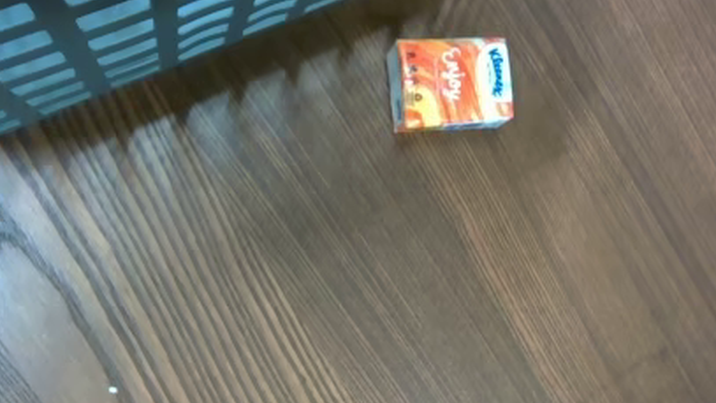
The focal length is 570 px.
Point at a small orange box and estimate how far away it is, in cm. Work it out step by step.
Pixel: (449, 73)
Opposite edges: (390, 86), (511, 81)
Size in pixels = sqrt((511 - 390)^2 + (86 - 81)^2) = 121 px
Real size: about 7.7 cm
Distance from the camera = focal length * real size / size in pixels = 570 * 7.7 / 121 = 36.3 cm
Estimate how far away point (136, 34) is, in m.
0.227
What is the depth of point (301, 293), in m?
0.356
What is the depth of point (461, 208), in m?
0.379
